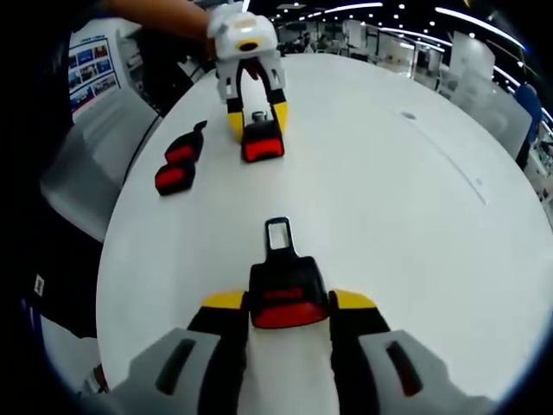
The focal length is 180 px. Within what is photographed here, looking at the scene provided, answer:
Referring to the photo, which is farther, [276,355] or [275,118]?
[275,118]

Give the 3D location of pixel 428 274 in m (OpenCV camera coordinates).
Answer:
(0.133, 0.057, 0.121)

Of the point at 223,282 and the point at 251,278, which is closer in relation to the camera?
the point at 251,278

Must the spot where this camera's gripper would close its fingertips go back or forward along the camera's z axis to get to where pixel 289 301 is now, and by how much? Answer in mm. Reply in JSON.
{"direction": "back", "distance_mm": 24}

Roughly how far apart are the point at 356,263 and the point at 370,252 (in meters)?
0.02

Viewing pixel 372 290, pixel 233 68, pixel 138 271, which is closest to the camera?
pixel 372 290

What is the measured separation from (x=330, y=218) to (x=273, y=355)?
0.13 m

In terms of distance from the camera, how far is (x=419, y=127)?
270 mm

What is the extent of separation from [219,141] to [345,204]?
217 millimetres

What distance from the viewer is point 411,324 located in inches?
3.92

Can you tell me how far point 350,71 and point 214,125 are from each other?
2.227 ft

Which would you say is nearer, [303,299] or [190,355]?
[190,355]

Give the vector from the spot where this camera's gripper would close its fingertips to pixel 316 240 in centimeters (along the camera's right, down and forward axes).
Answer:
(2.5, -3.7, 2.8)

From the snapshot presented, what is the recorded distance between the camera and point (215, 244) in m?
0.16

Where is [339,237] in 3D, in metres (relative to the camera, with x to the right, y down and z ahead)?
(0.049, 0.022, 0.154)

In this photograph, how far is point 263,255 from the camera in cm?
15.0

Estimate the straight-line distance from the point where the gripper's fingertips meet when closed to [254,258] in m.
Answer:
0.04

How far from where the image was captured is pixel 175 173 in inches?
7.34

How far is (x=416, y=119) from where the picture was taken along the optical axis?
0.960ft

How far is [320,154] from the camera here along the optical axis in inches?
8.74

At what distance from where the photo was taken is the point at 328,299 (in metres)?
0.10

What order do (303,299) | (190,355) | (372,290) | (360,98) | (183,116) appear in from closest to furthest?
1. (190,355)
2. (303,299)
3. (372,290)
4. (360,98)
5. (183,116)

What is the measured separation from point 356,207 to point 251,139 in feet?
0.46

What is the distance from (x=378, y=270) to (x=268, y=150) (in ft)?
0.56

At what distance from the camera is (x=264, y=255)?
150 millimetres

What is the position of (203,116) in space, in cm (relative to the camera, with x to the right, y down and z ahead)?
(-18.5, -22.4, 35.4)

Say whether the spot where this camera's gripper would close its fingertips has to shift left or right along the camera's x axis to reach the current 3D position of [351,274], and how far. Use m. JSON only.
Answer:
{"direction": "right", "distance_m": 0.051}
